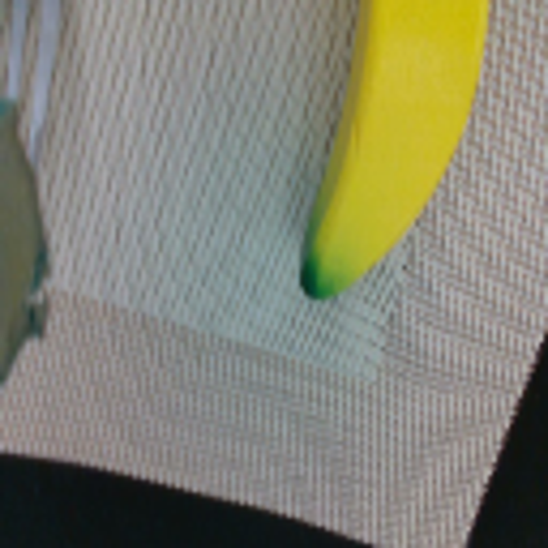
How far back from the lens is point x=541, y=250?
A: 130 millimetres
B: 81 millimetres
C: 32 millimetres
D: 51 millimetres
A
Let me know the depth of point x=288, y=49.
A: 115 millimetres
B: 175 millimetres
A
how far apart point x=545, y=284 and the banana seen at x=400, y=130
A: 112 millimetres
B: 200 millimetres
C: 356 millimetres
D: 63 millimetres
D
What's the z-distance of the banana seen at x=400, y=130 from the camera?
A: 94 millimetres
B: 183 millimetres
A
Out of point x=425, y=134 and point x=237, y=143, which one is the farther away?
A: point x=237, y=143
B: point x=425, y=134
A
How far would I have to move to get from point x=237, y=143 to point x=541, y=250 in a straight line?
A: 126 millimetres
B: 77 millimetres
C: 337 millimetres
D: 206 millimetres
B
